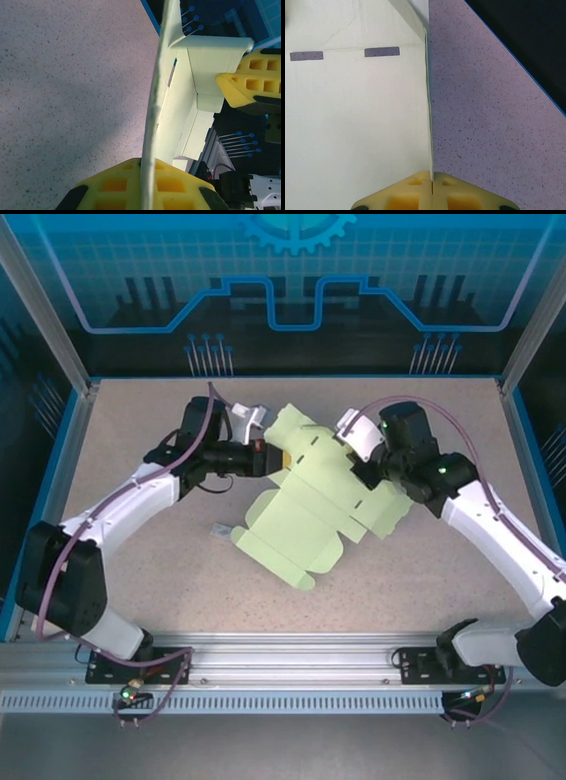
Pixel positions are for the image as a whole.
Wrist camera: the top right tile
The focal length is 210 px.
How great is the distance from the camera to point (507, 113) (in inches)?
17.18

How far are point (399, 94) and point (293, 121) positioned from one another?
0.066m

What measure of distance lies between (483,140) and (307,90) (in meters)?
0.330

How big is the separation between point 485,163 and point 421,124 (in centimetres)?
29.0

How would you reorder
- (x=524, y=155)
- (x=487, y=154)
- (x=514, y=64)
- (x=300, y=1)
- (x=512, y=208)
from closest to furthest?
(x=512, y=208) → (x=300, y=1) → (x=487, y=154) → (x=524, y=155) → (x=514, y=64)

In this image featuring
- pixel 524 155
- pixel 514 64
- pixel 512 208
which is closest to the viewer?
pixel 512 208

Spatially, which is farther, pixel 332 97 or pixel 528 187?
pixel 528 187

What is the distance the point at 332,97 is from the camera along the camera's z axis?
12.7 centimetres

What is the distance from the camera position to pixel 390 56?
0.126 m

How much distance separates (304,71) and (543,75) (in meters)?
0.521

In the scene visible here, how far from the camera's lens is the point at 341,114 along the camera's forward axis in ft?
0.419

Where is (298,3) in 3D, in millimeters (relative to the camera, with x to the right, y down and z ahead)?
(-71, -57, 119)

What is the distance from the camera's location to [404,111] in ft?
0.419

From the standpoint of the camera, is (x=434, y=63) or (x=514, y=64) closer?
(x=434, y=63)

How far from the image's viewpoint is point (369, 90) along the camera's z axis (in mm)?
127

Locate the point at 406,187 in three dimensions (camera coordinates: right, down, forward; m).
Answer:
(-0.007, 0.030, 0.076)

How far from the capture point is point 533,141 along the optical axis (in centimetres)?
43.2

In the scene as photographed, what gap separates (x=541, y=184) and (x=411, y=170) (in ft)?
1.234

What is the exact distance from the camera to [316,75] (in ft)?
0.412

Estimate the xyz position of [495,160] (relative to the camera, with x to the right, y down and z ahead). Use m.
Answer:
(0.129, 0.102, 0.387)

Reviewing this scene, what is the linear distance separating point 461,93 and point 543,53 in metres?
0.227

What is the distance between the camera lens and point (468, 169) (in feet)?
1.192

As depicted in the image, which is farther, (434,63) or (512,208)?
(434,63)
